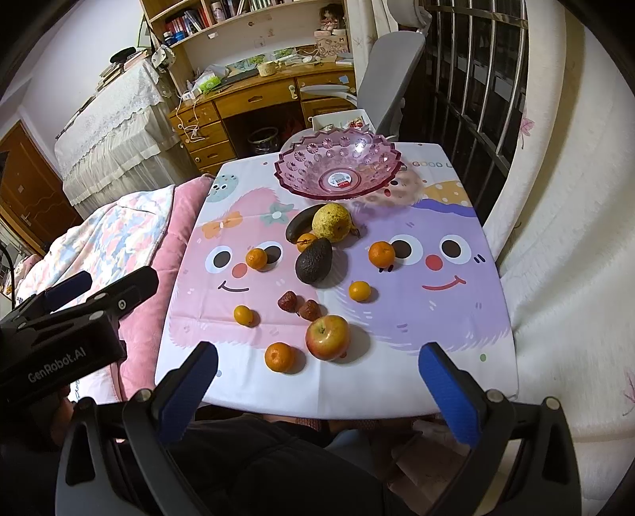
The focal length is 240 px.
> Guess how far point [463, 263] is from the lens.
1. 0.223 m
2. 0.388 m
2.
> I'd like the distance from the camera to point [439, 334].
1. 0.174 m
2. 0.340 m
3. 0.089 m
2.
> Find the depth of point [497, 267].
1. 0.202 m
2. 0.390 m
2.
